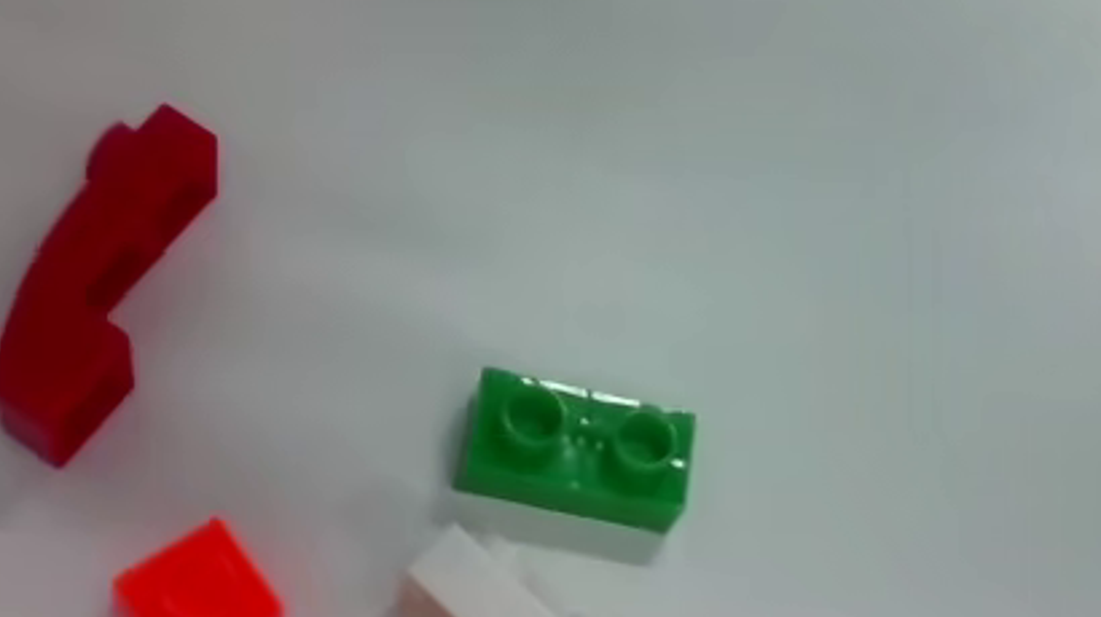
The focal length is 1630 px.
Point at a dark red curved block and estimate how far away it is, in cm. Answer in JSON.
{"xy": [98, 285], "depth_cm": 21.5}
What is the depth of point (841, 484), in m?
0.243
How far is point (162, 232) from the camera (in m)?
0.227
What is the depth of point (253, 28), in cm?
25.0
